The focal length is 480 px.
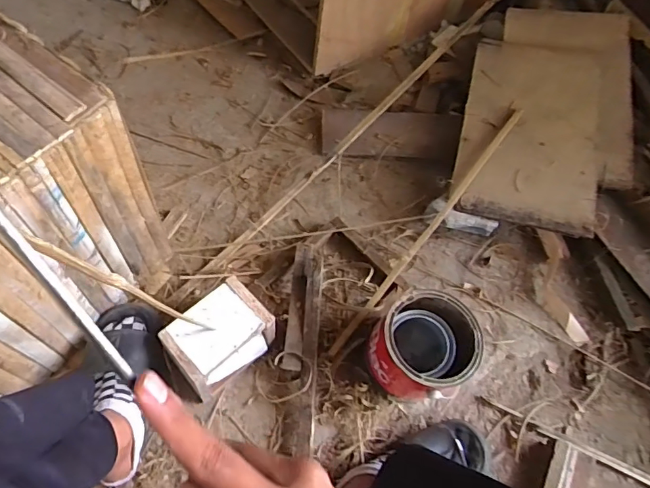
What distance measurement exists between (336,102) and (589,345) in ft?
2.45

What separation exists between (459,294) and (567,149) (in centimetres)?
35.9

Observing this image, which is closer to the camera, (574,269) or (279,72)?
(574,269)

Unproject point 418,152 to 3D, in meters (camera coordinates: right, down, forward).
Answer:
(0.208, -0.206, 1.104)

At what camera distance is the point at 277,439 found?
792mm

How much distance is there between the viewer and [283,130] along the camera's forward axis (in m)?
1.14

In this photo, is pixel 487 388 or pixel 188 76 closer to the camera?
pixel 487 388

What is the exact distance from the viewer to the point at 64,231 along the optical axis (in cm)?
59.4

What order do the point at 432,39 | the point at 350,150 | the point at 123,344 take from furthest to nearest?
1. the point at 432,39
2. the point at 350,150
3. the point at 123,344

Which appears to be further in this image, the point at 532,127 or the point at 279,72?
the point at 279,72

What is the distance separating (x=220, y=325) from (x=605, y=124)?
0.89 meters

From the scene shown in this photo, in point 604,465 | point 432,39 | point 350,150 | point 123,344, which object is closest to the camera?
point 123,344

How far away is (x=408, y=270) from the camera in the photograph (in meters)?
0.97

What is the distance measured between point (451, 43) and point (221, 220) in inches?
27.45

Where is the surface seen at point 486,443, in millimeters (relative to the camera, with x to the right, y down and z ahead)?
(274, 340, 847)

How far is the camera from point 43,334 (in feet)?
2.25

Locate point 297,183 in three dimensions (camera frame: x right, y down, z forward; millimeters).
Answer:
(-61, -130, 1038)

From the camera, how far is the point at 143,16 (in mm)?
1284

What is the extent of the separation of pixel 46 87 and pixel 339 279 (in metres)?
0.60

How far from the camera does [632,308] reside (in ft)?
3.02

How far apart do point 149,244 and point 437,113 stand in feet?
2.33

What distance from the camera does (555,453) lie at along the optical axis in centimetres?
82.4

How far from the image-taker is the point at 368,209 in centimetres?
104.4
